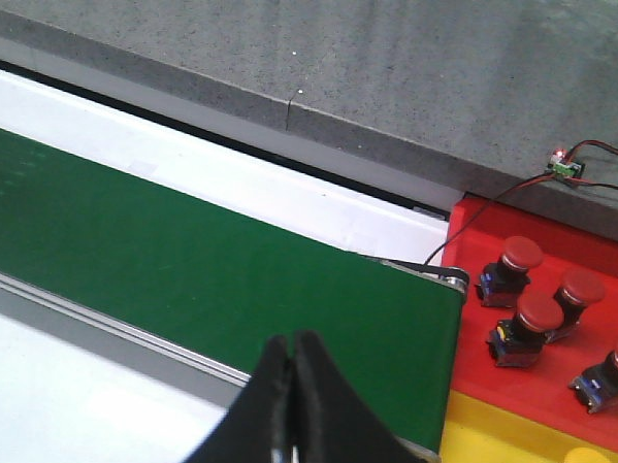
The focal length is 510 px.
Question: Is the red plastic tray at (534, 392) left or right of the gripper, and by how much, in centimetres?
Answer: Roughly 21.9cm to the right.

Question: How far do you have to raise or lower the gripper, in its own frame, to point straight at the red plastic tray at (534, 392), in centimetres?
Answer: Move 22.5cm down.

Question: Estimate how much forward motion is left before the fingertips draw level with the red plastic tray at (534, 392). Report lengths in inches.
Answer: The red plastic tray at (534, 392): 11.4in.

